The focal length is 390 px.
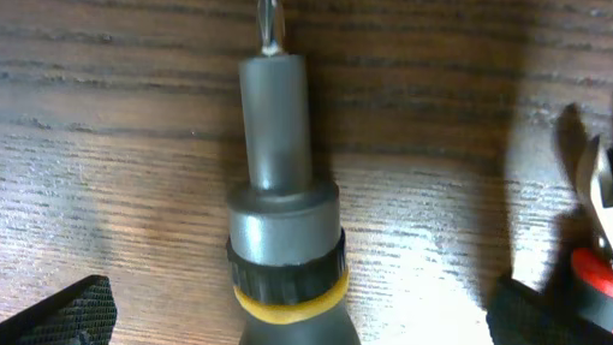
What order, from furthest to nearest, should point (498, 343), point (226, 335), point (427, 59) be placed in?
point (226, 335), point (498, 343), point (427, 59)

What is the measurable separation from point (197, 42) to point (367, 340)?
0.292 feet

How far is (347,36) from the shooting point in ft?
0.238

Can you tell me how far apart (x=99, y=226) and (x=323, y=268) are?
63mm

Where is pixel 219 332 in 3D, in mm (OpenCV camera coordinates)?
(-25, 46, 115)

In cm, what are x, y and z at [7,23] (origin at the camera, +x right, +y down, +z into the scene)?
(-6.1, -3.1, 7.7)

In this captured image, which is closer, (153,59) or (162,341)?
(153,59)

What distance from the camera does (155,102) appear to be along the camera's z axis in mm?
82

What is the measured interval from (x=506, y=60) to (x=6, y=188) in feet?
0.390

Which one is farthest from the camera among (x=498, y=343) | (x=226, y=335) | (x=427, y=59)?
(x=226, y=335)

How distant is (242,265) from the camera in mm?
74

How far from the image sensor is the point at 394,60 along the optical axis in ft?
0.243

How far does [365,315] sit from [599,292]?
5.3cm

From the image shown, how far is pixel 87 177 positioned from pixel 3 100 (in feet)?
0.080

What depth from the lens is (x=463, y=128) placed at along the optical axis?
0.259 feet

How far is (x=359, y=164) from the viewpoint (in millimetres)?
85

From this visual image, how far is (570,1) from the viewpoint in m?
0.066

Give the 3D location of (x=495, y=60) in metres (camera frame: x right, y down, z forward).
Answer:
(0.035, -0.021, 0.072)

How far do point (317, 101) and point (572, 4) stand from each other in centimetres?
4.8

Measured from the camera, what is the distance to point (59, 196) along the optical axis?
0.097 metres

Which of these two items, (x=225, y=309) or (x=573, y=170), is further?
(x=225, y=309)

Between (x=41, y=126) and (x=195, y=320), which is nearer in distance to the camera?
(x=41, y=126)

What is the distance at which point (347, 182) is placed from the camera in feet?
0.286
